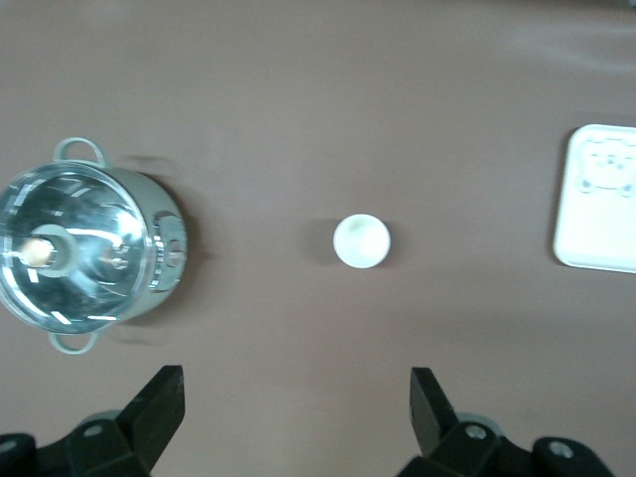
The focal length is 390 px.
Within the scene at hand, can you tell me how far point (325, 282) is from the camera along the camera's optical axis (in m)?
0.644

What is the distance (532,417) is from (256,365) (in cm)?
46.7

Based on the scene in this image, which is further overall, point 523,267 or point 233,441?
point 233,441

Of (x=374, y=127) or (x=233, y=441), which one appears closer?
(x=374, y=127)

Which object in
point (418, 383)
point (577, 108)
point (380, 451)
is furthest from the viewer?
point (380, 451)

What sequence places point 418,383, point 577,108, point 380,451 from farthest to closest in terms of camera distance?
1. point 380,451
2. point 577,108
3. point 418,383

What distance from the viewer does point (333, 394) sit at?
25.76 inches

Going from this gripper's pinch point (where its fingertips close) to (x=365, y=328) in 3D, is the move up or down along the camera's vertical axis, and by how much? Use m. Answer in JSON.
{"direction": "down", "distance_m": 0.081}

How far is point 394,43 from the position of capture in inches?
24.10

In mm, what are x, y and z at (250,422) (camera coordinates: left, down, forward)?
(123, 314, 669)

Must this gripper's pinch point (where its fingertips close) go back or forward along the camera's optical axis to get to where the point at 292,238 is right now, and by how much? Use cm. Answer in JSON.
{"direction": "forward", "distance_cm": 47.9}

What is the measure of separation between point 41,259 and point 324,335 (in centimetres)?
41.8

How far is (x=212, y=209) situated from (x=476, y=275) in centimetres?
45.1

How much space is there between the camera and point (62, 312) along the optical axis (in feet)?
1.840

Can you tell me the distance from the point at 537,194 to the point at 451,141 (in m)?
0.159

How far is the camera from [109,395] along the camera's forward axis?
0.686 meters

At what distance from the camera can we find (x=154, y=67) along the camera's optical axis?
0.643 m

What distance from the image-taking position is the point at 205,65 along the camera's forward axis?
0.637m

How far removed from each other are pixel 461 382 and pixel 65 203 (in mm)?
685

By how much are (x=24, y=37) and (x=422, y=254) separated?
30.32 inches

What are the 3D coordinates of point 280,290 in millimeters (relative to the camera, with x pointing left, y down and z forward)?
(68, 81, 650)

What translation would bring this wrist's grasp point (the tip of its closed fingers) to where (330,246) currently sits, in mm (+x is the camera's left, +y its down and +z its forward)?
(-26, -55, 475)

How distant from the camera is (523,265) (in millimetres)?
618

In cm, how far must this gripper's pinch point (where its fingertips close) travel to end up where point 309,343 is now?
50.0

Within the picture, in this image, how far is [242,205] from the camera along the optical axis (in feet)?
2.121

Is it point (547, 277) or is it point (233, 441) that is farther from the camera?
point (233, 441)

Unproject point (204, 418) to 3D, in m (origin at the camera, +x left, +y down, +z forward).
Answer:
(0.206, 0.311, 0.675)
